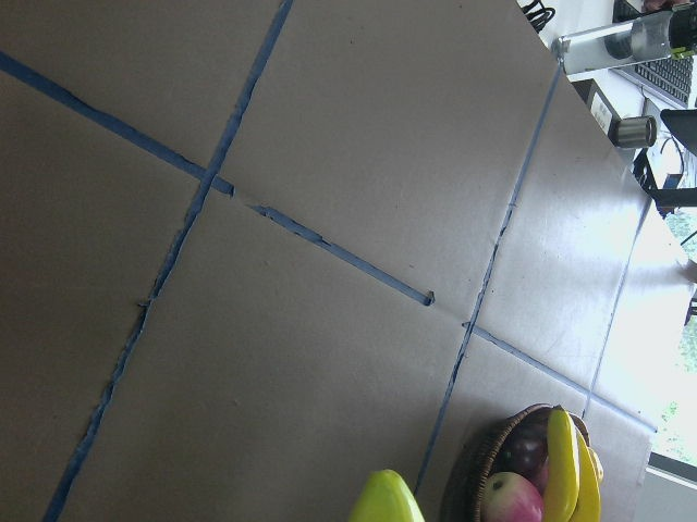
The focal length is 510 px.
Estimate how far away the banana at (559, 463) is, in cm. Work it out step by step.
Physical size ≈ 3.7 cm
Endpoints: (549, 463), (579, 465)
Size in pixels = √((579 - 549)² + (465 - 463)²) = 30 px
Distance from the camera = focal length × physical size / size in pixels = 510 × 3.7 / 30 = 62.9 cm
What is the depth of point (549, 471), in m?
0.66
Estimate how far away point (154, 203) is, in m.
0.38
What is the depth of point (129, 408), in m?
0.38
